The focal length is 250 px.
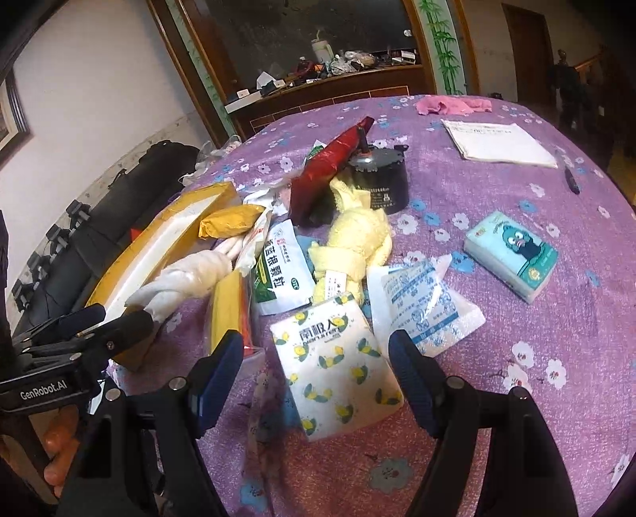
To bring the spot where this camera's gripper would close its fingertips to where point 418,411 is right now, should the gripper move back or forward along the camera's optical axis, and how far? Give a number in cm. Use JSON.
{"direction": "back", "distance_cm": 5.9}

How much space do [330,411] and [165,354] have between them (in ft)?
0.59

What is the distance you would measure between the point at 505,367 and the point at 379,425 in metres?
0.08

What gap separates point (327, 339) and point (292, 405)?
4.7 cm

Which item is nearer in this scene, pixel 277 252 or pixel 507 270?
pixel 507 270

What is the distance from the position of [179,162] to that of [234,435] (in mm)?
1572

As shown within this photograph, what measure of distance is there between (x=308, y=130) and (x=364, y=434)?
624mm

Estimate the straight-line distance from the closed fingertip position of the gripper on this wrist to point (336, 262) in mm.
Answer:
55

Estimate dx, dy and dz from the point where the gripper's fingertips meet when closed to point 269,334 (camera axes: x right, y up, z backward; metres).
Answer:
(-0.035, -0.012, -0.040)

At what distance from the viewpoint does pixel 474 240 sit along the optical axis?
0.524 ft

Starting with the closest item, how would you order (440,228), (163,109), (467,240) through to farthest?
1. (467,240)
2. (440,228)
3. (163,109)

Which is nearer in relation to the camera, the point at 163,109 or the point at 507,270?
the point at 507,270

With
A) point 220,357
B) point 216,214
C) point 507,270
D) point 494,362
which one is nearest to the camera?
point 220,357

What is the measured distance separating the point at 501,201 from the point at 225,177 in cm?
43.2

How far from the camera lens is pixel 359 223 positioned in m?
0.17

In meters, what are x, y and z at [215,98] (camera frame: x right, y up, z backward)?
(-0.730, 1.224, -1.346)

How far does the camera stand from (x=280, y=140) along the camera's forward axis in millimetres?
557

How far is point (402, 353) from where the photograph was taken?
9.2 centimetres

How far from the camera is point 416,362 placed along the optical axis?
83 millimetres

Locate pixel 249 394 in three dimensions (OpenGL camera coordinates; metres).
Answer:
(-0.044, -0.084, -0.142)

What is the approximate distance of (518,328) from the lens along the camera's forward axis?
11.8 cm

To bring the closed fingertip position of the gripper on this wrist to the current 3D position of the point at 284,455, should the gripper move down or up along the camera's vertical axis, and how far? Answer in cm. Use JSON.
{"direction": "down", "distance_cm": 7.0}

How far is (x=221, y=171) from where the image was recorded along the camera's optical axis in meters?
0.52

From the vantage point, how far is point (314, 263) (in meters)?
0.17

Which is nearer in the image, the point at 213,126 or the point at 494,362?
the point at 494,362

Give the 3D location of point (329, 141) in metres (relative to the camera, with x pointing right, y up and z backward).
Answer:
(0.026, 0.254, -0.445)

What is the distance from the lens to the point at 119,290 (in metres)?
0.31
